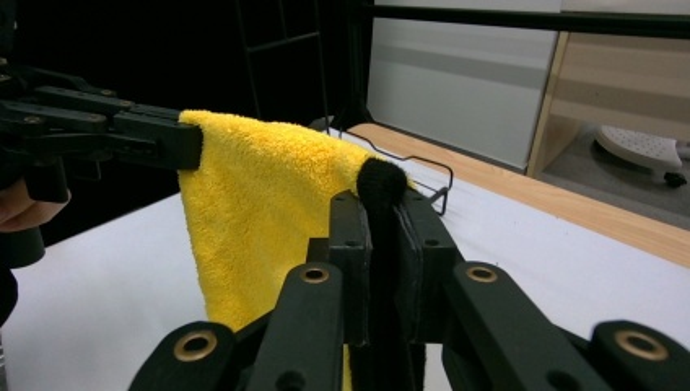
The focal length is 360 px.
What's the camera's distance to the spot at pixel (474, 152)?
Answer:
Around 160.9 centimeters.
How far away from the viewer does the spot at pixel (67, 83) sit?
Answer:
Around 19.2 centimeters.
What's the depth to the edging at (381, 184)?
Answer:
Around 10.1 centimeters.
is the camera less than 64 centimeters away from the spot at pixel (96, 294)
Yes or no?
Answer:
Yes.
